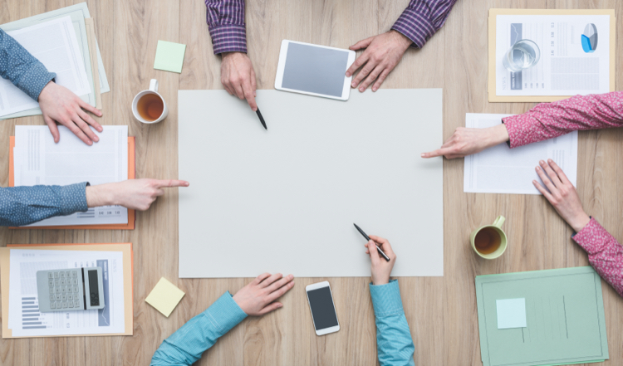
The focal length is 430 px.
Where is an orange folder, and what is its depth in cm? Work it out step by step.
Pixel: (85, 227)
Edges: (8, 179), (134, 212)
Apparent size = √((134 - 8)² + (212 - 179)²) = 130 px
Real size ≈ 34.0 cm
Distance from the camera = focal length · real size / apparent size = 430 · 34.0 / 130 = 112.5 cm
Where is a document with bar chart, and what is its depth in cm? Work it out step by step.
Pixel: (64, 319)
Edges: (9, 293), (123, 295)
Apparent size = √((123 - 9)² + (295 - 293)²) = 114 px
Real size ≈ 29.8 cm
Distance from the camera = focal length · real size / apparent size = 430 · 29.8 / 114 = 112.4 cm
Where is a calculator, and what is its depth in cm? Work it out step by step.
Pixel: (70, 290)
Edges: (36, 291), (103, 288)
Apparent size = √((103 - 36)² + (291 - 288)²) = 67 px
Real size ≈ 17.3 cm
Distance from the camera = focal length · real size / apparent size = 430 · 17.3 / 67 = 111.0 cm
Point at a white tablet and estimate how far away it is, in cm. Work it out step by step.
Pixel: (314, 70)
Edges: (279, 63), (351, 77)
Apparent size = √((351 - 279)² + (77 - 63)²) = 73 px
Real size ≈ 19.2 cm
Distance from the camera = focal length · real size / apparent size = 430 · 19.2 / 73 = 113.1 cm
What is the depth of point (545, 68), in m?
1.116
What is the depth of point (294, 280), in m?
1.121
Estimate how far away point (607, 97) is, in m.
1.074
